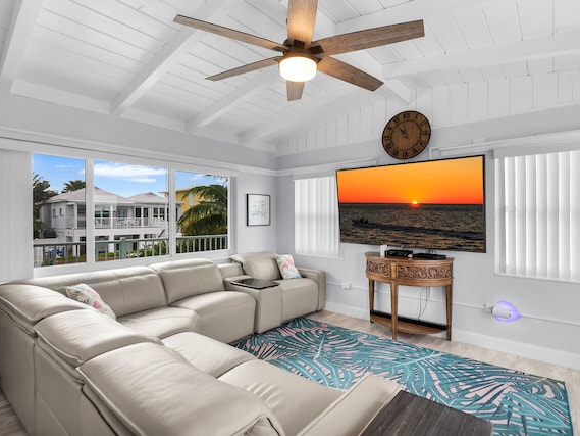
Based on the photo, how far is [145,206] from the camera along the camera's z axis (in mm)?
4038

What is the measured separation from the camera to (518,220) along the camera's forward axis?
10.8 feet

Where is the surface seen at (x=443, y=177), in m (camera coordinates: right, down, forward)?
(1.73, -0.46, 3.65)

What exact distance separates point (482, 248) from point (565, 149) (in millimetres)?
1175

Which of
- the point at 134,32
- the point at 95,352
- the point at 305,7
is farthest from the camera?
the point at 134,32

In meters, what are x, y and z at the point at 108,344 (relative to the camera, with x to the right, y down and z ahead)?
(-0.76, 0.53, 1.38)

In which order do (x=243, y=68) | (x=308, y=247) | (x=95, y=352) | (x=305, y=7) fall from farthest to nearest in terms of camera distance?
(x=308, y=247), (x=243, y=68), (x=305, y=7), (x=95, y=352)

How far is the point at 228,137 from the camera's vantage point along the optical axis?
4787 millimetres

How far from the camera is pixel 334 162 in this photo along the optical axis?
466 centimetres

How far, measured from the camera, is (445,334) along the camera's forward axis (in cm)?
371

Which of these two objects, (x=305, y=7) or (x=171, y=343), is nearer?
(x=305, y=7)

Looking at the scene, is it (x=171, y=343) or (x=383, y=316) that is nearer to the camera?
(x=171, y=343)

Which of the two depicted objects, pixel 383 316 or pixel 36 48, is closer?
pixel 36 48

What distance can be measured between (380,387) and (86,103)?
3658 mm

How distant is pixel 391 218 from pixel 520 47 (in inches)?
81.6

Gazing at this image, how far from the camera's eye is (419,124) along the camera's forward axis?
3.85 m

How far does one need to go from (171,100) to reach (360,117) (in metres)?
2.40

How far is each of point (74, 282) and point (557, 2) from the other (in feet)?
14.2

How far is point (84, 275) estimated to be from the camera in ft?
10.1

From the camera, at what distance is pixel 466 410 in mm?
2332

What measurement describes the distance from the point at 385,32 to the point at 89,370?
2.00 metres

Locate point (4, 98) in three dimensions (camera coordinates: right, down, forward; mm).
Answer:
(-2483, -1038, 2882)

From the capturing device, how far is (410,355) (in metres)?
3.24
